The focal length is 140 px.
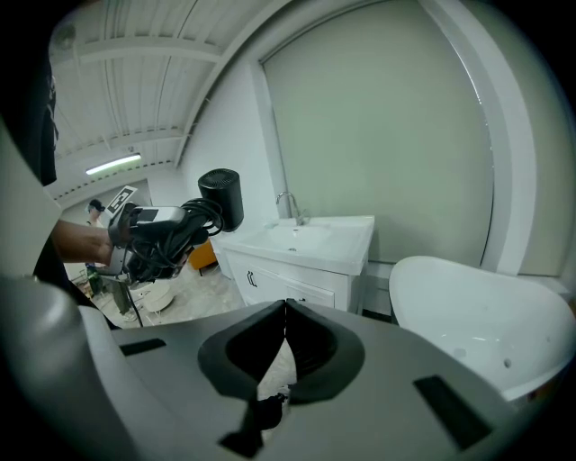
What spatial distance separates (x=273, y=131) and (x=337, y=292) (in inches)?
49.99

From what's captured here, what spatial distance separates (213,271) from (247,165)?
177.8cm

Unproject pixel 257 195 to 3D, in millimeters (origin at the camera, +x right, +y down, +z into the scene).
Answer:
(-289, -327, 1243)

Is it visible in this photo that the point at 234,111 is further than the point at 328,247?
Yes

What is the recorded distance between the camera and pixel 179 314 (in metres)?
1.180

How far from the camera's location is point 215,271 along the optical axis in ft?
6.730

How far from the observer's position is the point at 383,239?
31.58 inches

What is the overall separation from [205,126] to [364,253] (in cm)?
249.6

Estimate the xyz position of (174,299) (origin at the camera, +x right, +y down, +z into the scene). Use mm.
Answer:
(-1591, 959, 1444)

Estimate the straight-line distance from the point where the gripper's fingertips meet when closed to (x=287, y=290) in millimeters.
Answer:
573

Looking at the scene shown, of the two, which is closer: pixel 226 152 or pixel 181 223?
pixel 181 223

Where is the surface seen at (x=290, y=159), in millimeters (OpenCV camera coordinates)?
(14, -593, 1066)

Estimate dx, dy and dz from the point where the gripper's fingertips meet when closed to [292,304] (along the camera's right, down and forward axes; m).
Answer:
(0.010, 0.003, -0.011)

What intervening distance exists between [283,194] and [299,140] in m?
0.476

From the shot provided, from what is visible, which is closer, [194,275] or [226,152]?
[226,152]

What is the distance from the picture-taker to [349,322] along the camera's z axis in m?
0.068

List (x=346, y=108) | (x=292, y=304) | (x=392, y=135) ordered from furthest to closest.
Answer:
(x=346, y=108)
(x=392, y=135)
(x=292, y=304)

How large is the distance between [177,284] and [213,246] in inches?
39.83

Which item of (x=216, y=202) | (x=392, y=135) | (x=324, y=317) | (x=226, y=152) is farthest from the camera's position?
(x=226, y=152)

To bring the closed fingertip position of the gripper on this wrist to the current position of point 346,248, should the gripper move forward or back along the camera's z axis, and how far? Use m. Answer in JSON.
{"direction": "forward", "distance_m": 0.416}

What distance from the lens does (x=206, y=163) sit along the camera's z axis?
1.803 metres

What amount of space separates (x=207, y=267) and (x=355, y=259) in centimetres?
255.4

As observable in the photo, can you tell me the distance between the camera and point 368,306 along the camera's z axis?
33.07 inches

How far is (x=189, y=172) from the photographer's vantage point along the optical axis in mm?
2552

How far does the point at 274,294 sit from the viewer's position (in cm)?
73.2

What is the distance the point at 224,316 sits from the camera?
0.243ft

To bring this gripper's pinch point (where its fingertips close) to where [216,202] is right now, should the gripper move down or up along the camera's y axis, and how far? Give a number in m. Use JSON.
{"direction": "up", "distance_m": 0.099}
